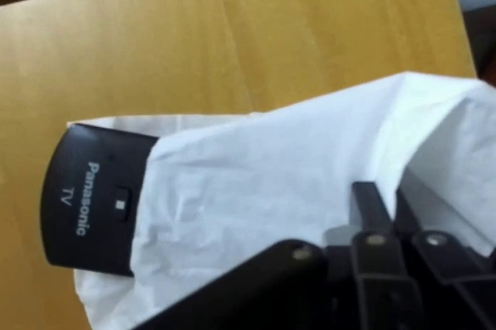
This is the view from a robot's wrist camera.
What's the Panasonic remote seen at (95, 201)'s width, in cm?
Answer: 3.3 centimetres
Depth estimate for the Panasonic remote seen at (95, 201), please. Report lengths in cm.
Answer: 18.0 centimetres
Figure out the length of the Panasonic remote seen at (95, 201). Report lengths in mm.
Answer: 50 millimetres
